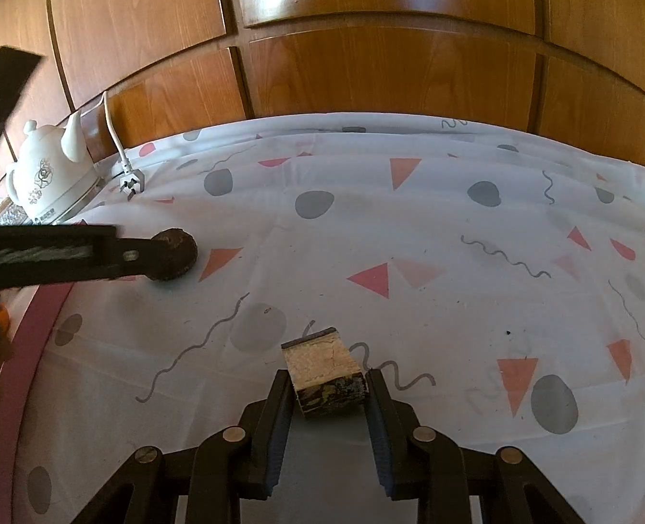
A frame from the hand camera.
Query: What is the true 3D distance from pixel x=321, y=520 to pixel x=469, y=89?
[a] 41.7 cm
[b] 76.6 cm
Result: [a]
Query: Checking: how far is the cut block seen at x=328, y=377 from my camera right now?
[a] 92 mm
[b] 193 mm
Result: [a]
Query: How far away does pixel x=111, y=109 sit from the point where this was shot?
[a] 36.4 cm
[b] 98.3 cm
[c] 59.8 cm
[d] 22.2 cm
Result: [a]
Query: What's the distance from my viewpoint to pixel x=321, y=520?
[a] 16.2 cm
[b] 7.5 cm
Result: [b]
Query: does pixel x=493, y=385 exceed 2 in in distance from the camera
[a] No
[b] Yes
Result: [b]
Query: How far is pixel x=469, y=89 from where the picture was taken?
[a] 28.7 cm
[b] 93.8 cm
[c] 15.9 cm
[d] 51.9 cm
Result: [a]
